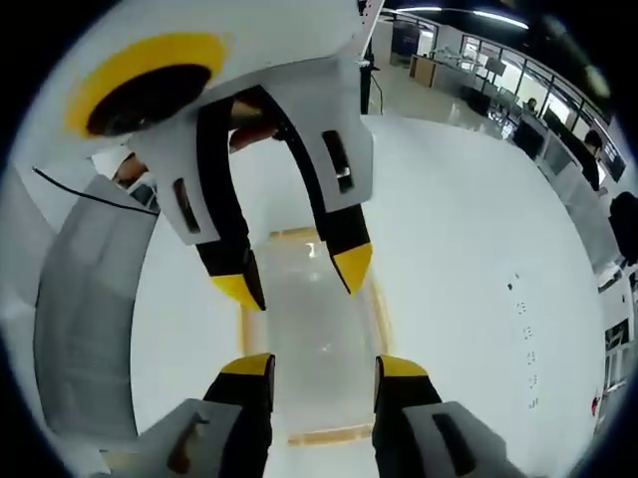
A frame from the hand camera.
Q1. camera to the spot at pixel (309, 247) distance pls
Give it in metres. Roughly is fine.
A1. 0.27 metres.

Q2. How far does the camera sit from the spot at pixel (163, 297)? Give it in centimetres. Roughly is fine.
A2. About 23 centimetres from the camera.

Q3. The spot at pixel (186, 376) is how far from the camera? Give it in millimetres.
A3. 185 millimetres, roughly.

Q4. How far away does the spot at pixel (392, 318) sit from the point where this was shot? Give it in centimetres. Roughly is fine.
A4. It's 22 centimetres away.

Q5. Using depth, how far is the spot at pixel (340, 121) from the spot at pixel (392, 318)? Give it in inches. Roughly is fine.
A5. approx 8 inches

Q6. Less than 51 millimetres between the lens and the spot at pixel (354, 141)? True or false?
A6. false

